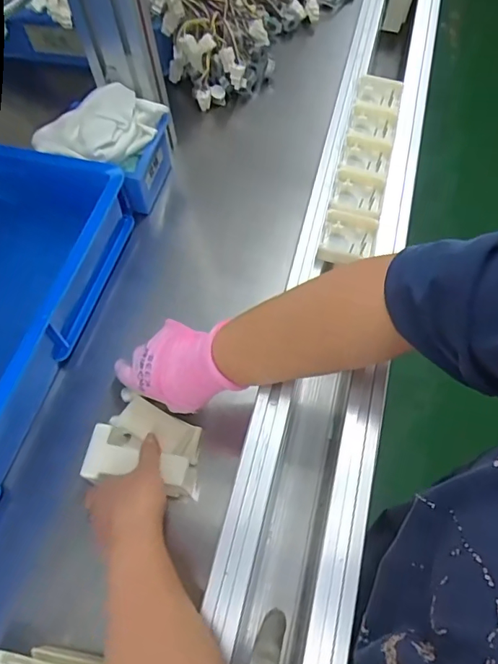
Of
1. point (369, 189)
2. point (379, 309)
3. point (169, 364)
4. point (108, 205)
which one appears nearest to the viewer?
point (379, 309)

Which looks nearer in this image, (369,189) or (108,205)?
(369,189)

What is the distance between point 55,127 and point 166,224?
184 millimetres

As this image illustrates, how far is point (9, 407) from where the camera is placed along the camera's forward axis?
0.534 meters

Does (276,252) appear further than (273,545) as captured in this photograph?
Yes

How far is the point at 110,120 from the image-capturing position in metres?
0.624

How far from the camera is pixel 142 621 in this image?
0.293 metres

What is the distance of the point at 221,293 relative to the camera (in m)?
0.633

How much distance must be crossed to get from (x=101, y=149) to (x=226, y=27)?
290 millimetres

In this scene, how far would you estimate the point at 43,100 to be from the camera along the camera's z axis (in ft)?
2.917

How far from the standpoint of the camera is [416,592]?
0.893 feet

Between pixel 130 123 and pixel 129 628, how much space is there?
565 mm

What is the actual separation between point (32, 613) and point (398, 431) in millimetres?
889

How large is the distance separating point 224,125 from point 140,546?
66.2cm

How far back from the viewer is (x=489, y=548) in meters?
0.225

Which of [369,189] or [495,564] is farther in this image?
[369,189]

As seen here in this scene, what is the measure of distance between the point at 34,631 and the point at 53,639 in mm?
22

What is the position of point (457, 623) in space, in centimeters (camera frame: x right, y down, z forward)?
(9.5, 13.3, 22.2)

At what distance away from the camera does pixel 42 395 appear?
556mm

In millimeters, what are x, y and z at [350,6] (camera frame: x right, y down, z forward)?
(189, -607, 907)

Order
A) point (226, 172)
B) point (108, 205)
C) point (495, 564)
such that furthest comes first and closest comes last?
point (226, 172) > point (108, 205) > point (495, 564)

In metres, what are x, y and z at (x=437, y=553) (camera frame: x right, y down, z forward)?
(0.100, 0.117, 0.257)

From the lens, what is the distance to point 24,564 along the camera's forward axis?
0.517 metres
